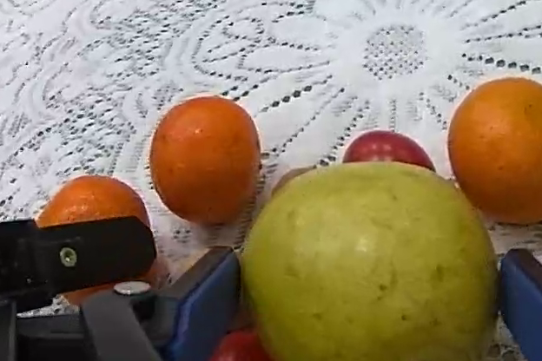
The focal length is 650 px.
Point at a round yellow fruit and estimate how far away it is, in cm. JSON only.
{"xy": [368, 268], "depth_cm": 12.1}
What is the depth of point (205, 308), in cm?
11.4
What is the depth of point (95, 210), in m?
0.191
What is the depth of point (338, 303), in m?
0.120
